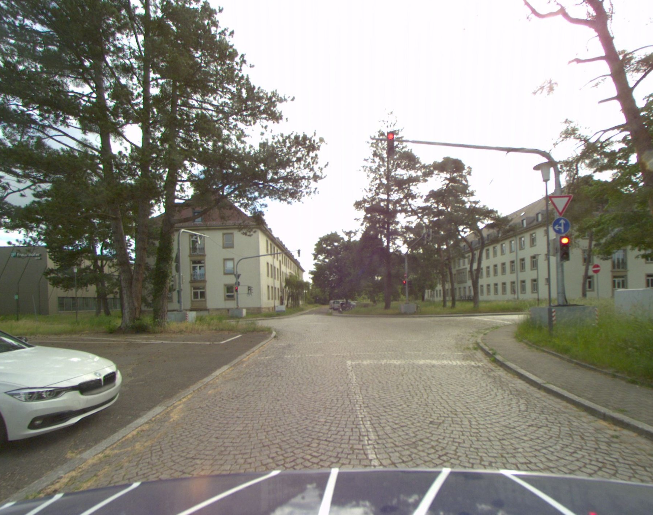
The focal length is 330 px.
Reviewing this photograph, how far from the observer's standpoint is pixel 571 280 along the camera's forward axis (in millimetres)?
43521

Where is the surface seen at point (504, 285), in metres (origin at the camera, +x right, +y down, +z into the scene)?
(31.91, 5.09, 58.13)

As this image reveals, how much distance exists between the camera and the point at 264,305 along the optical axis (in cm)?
4522

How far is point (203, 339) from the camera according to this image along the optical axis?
1442 centimetres

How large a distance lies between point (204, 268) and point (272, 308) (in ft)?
38.2

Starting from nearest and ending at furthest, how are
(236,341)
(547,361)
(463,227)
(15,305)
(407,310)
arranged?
1. (547,361)
2. (236,341)
3. (463,227)
4. (407,310)
5. (15,305)

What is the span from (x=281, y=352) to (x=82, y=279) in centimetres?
3517

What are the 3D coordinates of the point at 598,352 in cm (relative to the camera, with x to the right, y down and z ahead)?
(590, 204, 679)

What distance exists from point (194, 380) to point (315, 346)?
17.7ft

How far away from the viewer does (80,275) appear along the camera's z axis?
38.0m

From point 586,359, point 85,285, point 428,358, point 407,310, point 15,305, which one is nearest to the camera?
point 586,359

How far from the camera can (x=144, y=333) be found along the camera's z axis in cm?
1607

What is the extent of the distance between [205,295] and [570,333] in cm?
4866

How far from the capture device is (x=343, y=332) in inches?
643

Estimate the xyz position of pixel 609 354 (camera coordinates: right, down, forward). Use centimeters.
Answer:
(588, 199, 647)

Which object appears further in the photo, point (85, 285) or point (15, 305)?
point (15, 305)

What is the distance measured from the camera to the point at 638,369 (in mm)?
5202

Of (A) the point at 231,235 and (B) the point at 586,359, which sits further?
(A) the point at 231,235

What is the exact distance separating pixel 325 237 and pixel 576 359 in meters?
48.9

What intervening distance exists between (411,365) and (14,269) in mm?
57800

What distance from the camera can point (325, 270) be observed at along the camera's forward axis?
5422 cm

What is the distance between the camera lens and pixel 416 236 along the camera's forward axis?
110 ft

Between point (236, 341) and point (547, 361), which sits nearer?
point (547, 361)
